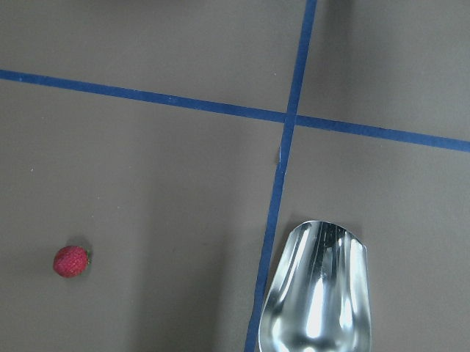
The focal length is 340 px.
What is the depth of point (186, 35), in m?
0.343
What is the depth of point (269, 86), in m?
0.336
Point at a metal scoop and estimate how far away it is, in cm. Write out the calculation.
Location: (316, 294)
Edge pixels: (270, 286), (368, 286)
Size in pixels = 368 - 270 = 98 px
Real size ≈ 9.1 cm
Distance from the camera = focal length × real size / size in pixels = 340 × 9.1 / 98 = 31.6 cm
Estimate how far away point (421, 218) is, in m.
0.324
